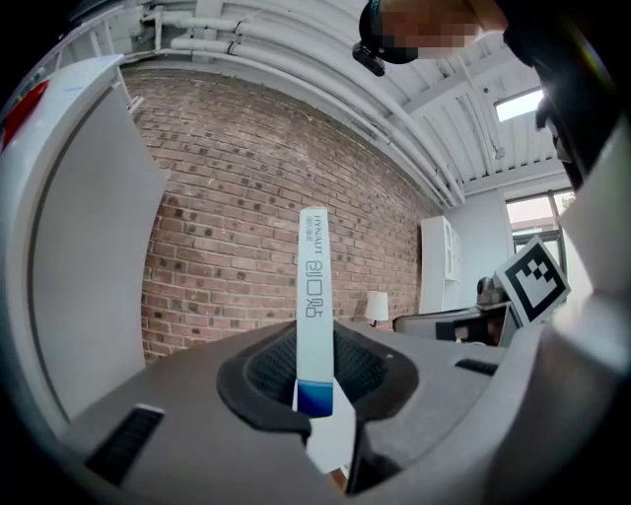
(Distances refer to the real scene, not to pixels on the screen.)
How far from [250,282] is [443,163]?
239.3 centimetres

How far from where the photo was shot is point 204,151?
1.864 ft

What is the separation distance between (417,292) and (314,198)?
1557 mm

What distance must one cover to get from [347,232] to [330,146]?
2.225ft

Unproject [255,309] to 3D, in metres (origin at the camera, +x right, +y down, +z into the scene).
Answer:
(-0.293, 0.280, 0.667)

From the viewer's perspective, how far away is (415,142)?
1.328m

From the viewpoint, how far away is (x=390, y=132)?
3.535 feet

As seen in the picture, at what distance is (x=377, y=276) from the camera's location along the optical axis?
3.681 ft

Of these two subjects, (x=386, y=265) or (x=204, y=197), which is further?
(x=386, y=265)

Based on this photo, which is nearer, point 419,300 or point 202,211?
point 202,211

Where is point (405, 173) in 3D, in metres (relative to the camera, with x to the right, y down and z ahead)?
(1.157, -1.017, 1.616)

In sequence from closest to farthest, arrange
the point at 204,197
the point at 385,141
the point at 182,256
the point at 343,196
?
the point at 182,256, the point at 204,197, the point at 343,196, the point at 385,141

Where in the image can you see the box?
[313, 296]

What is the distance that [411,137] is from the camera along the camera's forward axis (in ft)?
4.200

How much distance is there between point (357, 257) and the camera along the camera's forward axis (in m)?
1.022

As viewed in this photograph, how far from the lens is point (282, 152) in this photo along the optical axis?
0.789 metres

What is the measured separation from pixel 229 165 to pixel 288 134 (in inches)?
17.88

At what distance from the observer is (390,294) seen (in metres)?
1.213
